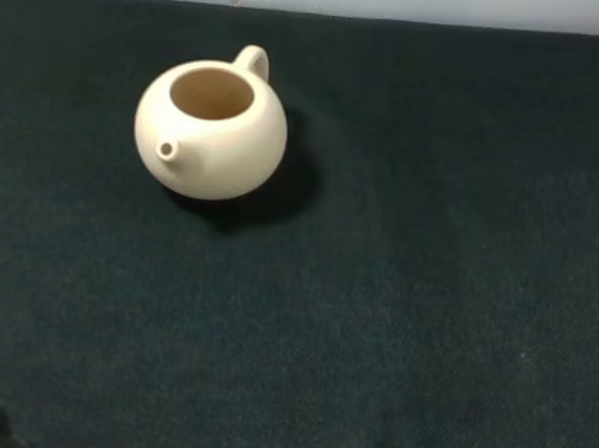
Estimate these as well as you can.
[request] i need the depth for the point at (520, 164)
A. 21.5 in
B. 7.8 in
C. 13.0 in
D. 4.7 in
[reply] A
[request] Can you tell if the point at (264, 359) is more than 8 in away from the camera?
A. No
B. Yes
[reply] B
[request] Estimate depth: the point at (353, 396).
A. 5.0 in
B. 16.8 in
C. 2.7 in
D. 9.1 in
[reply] B
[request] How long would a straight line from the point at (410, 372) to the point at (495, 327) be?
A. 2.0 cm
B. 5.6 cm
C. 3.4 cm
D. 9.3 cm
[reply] B
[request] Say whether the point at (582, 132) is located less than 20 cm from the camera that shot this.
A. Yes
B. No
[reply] B
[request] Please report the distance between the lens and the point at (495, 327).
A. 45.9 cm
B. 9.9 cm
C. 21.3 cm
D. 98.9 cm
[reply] A
